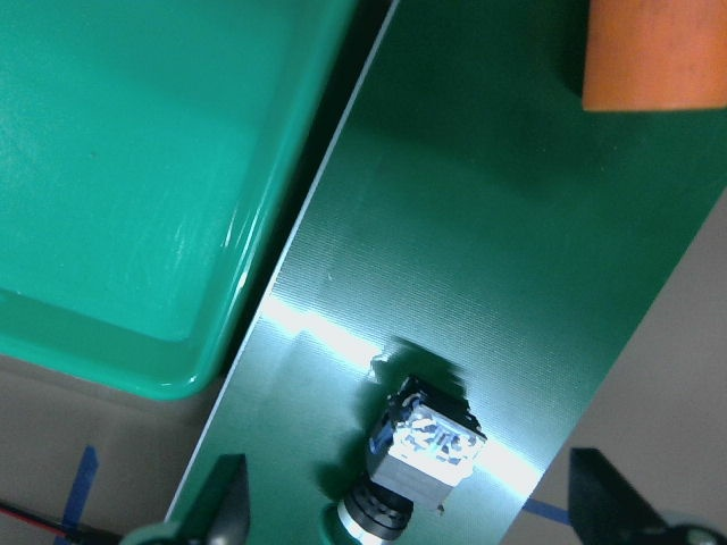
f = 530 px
shift to point the fingers at the orange cylinder ... Right 7.0 centimetres; up 12.0 centimetres
